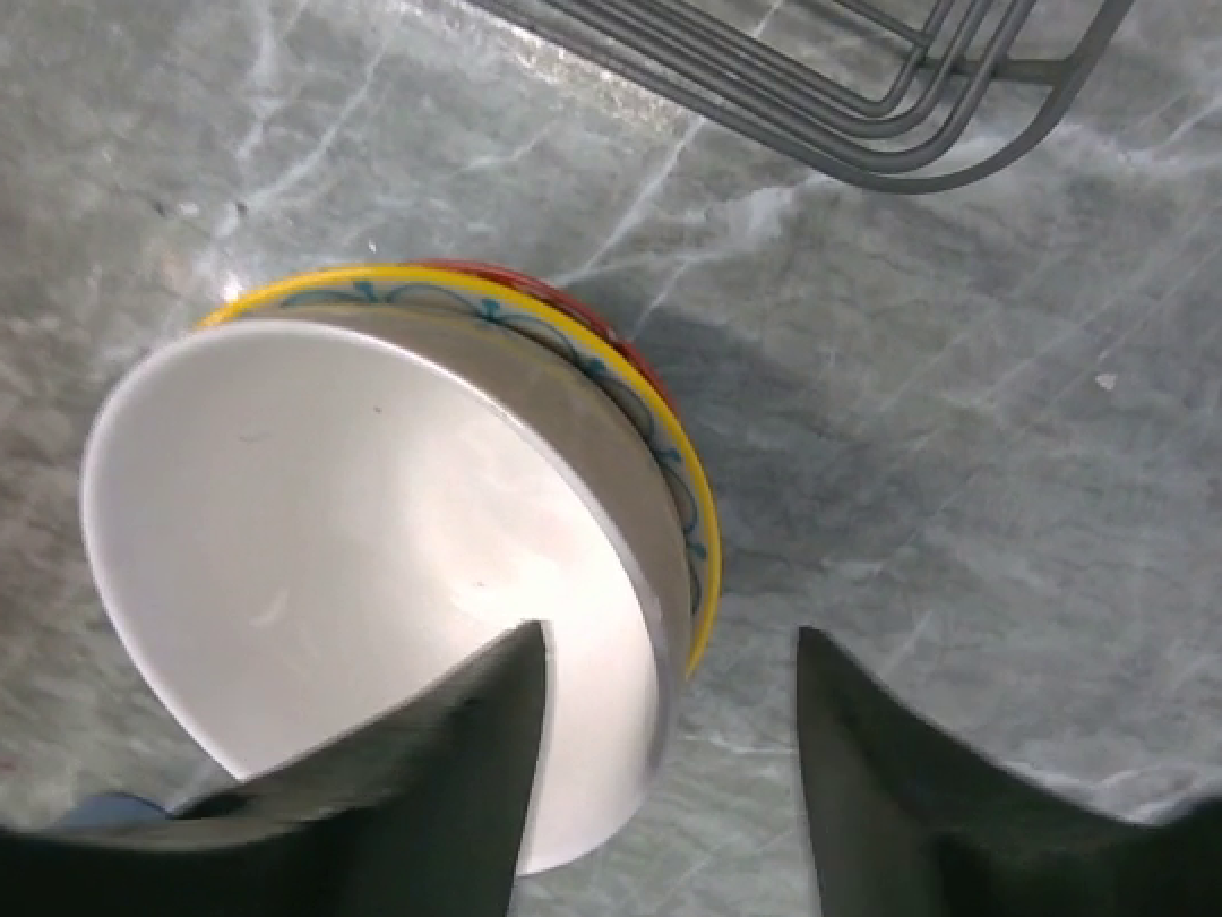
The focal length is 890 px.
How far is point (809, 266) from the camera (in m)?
0.237
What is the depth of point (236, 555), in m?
0.187
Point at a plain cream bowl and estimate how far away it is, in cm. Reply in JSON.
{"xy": [336, 496], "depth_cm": 20.1}
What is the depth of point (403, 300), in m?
0.160
